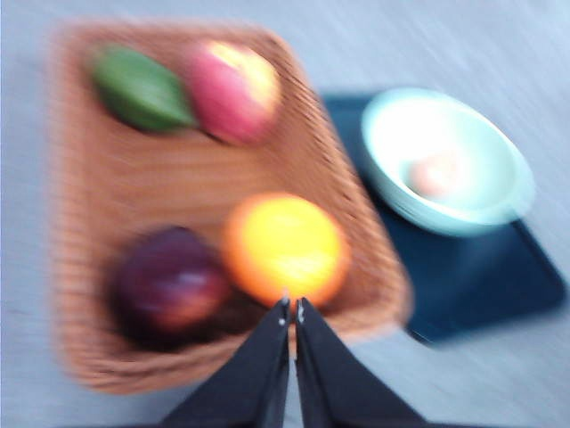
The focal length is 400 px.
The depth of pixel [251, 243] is 24.6 cm.
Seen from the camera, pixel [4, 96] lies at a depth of 35.9 cm.
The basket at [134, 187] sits 31.9 cm from the camera.
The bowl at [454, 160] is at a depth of 39.3 cm.
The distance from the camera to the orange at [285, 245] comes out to 24.4 cm.
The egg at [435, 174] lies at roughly 38.4 cm from the camera.
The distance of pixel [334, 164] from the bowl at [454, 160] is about 15.3 cm.
